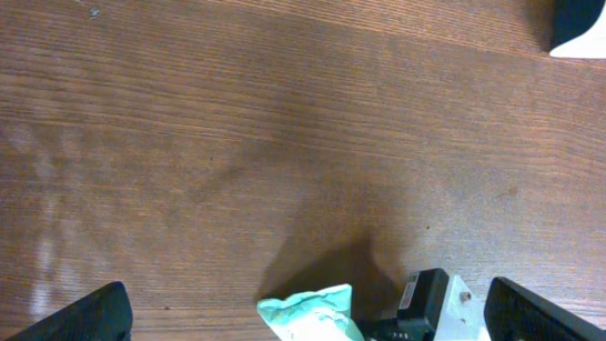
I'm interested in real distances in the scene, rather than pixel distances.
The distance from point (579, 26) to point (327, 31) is 20.7 cm.
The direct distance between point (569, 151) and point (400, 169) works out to 18.2 cm.
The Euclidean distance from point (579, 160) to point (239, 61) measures 34.4 cm.
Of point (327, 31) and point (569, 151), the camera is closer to point (327, 31).
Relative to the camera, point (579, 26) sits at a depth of 28.9 cm.
